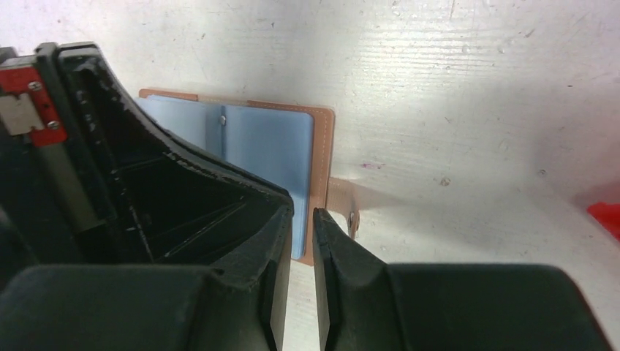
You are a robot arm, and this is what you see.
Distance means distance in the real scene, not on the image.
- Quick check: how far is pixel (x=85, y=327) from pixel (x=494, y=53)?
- About 17.7 centimetres
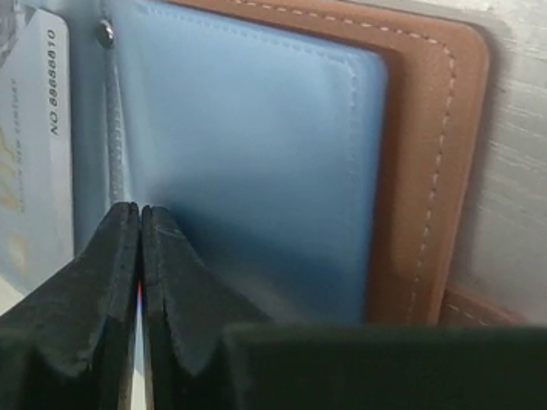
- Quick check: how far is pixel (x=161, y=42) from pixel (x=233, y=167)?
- About 2.8 centimetres
